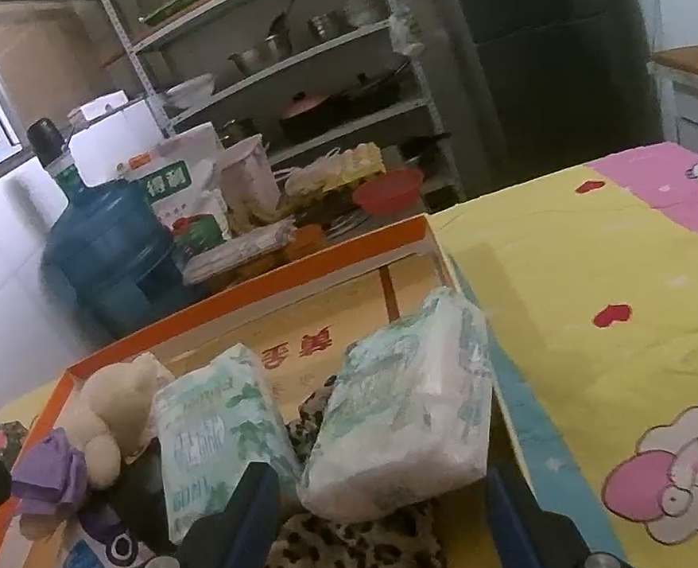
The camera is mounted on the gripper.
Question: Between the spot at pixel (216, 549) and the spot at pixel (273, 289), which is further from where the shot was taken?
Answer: The spot at pixel (273, 289) is deeper.

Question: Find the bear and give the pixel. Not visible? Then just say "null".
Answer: (113, 410)

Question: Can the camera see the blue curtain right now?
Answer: No.

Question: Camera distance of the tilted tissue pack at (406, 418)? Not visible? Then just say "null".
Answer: The tilted tissue pack at (406, 418) sits about 5.2 inches away.

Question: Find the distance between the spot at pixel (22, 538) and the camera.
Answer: Around 8.8 inches.

